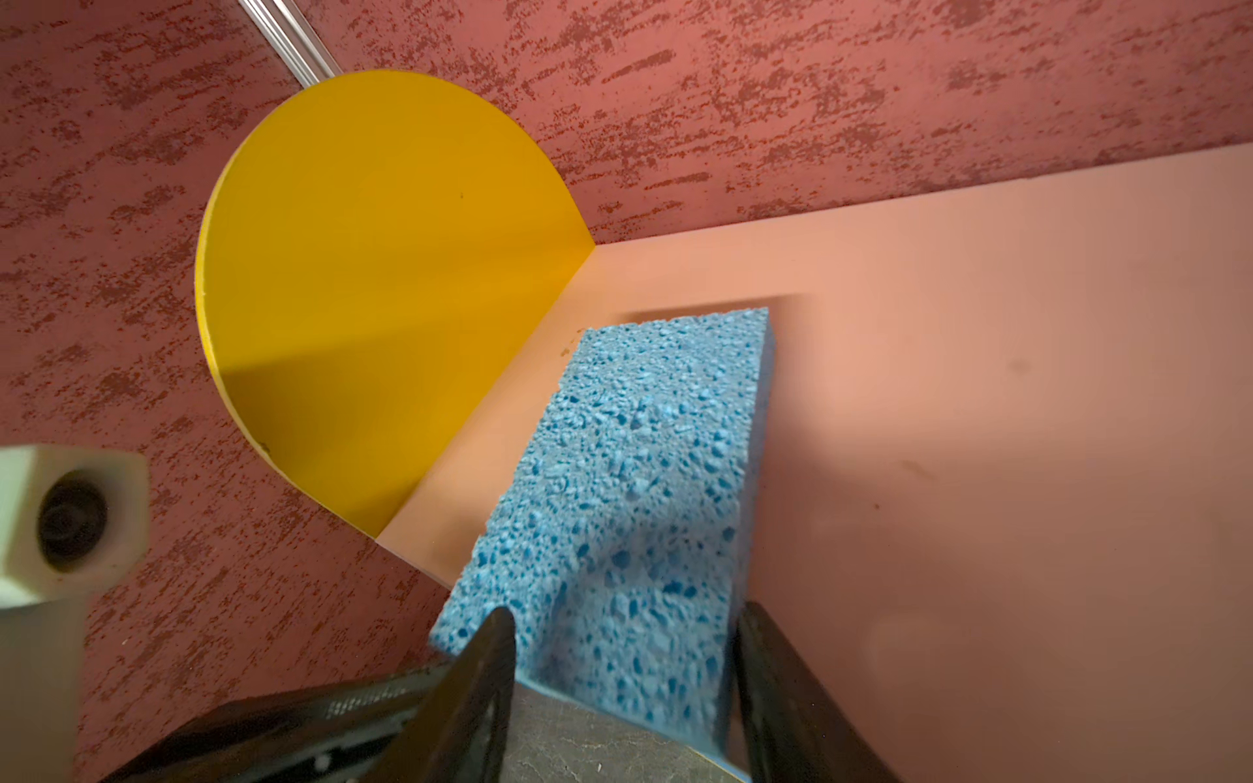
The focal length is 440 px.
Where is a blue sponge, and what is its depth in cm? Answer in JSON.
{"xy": [644, 474], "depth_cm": 12.0}
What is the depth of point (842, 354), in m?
0.146
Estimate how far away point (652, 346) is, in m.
0.158
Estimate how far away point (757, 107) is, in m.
0.314
